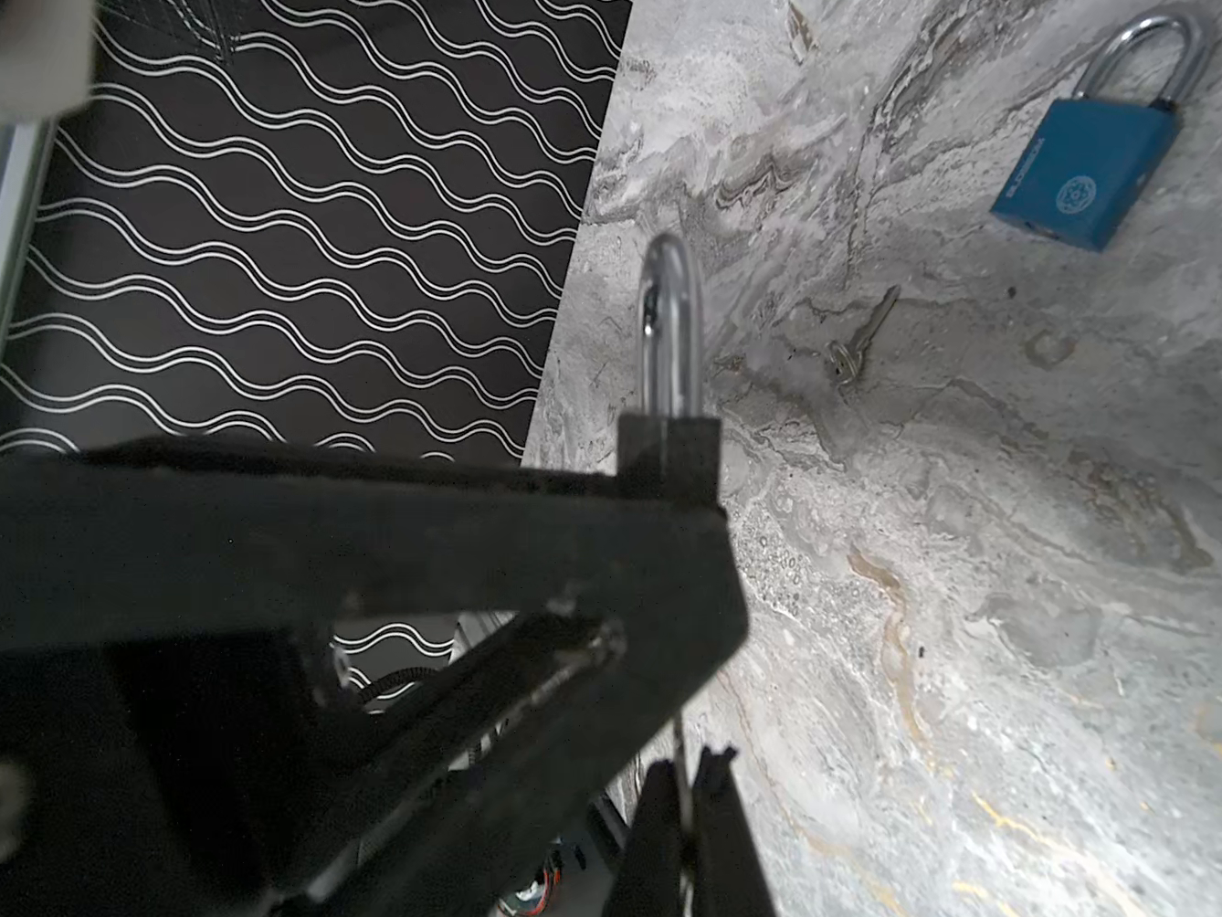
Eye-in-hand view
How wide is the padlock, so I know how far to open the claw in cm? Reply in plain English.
To grasp the padlock, the gripper must open about 3.2 cm.
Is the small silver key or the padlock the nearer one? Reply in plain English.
In the depth comparison of the small silver key and the padlock, the closer one is the padlock.
